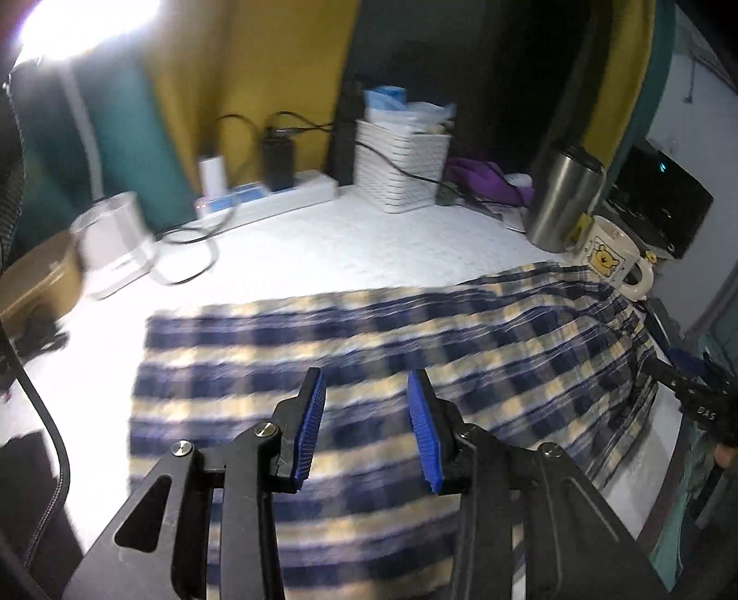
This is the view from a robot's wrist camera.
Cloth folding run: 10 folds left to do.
(1) Do you think the surface at column 416, row 538 or the checked pants at column 415, row 342 is closer to the camera?
Solution: The surface at column 416, row 538.
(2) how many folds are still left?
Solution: There are 10 folds left.
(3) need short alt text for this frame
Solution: Gripper facing a plaid cloth on a white table
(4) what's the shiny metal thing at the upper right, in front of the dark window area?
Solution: It's a stainless steel tumbler.
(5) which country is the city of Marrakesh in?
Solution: Morocco
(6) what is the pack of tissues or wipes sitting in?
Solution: a white woven basket
(7) What's the front-to-back distance from the surface at column 585, row 365 to the surface at column 591, row 252, relative to the camera?
Solution: 0.112 m.
(8) Which is the closer of the two, the white worktop at column 323, row 249 or the surface at column 245, row 453?
Solution: The surface at column 245, row 453.
